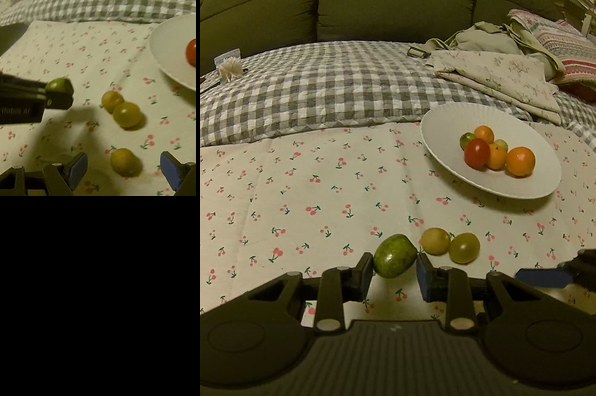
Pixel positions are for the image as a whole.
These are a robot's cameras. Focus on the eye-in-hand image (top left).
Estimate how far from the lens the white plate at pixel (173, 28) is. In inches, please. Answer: ~10.6 inches
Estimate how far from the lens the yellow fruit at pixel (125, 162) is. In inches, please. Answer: ~6.4 inches
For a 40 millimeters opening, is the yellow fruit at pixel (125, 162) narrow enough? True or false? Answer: true
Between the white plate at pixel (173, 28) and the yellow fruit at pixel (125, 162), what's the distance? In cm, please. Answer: ~22.6 centimeters
